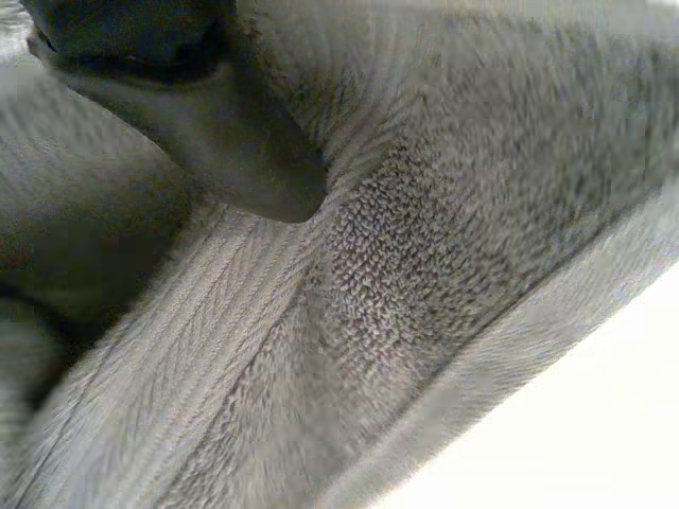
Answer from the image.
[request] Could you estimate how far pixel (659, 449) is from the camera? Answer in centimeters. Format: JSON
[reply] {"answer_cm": 44.7}
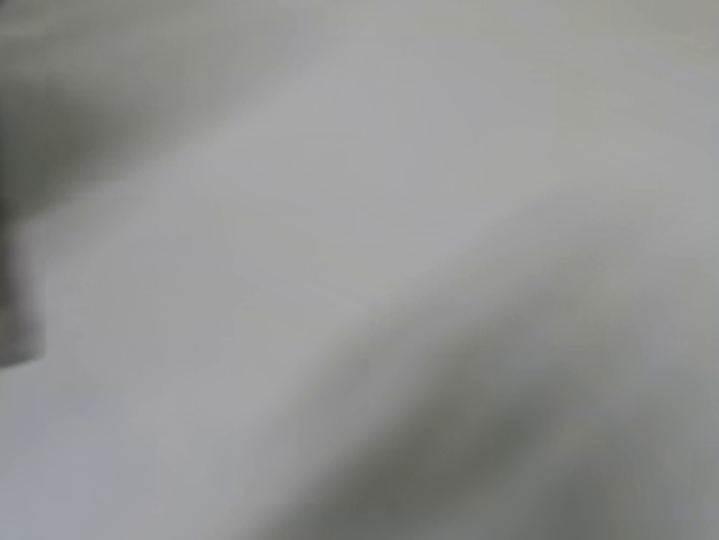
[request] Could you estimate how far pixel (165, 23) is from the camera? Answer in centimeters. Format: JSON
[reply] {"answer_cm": 45.0}
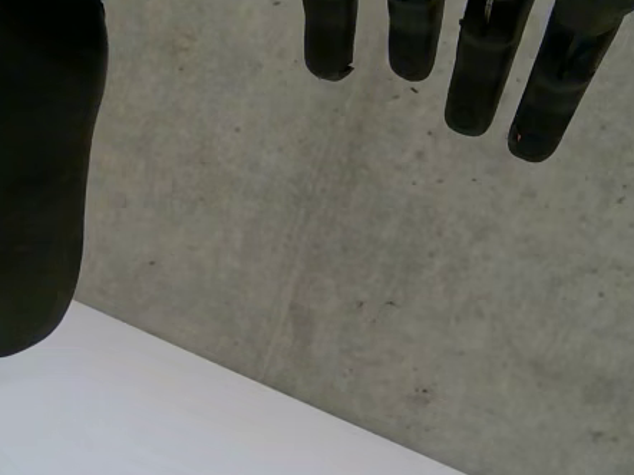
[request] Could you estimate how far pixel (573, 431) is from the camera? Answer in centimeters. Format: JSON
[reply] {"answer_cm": 65.2}
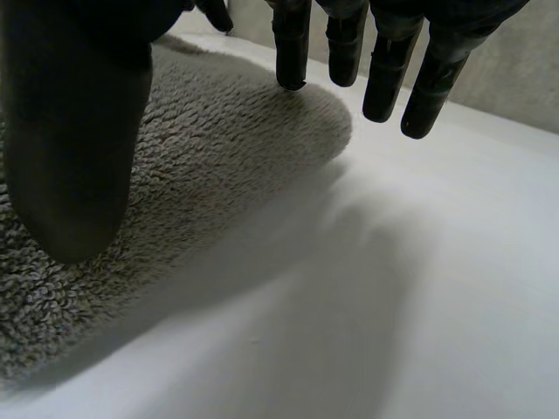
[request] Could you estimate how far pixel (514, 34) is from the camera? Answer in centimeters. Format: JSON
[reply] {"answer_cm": 50.0}
